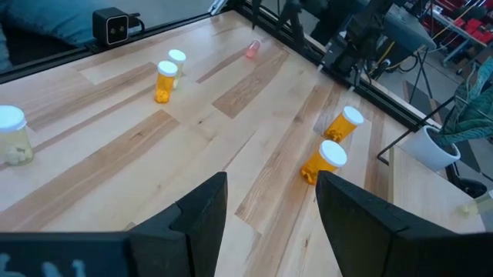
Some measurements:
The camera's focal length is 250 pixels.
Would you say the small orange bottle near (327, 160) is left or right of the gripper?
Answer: right
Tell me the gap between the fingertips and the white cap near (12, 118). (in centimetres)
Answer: about 24.5 centimeters
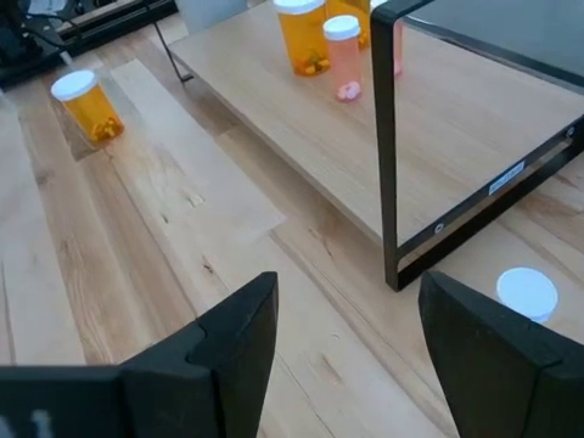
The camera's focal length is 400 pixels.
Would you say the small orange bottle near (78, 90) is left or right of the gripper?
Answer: left
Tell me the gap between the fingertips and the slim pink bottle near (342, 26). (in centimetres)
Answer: about 24.7 centimeters
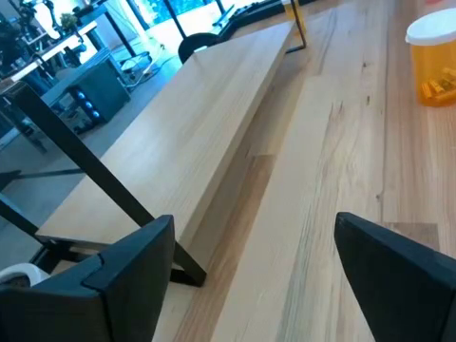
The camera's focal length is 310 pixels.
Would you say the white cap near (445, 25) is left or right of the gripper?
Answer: right
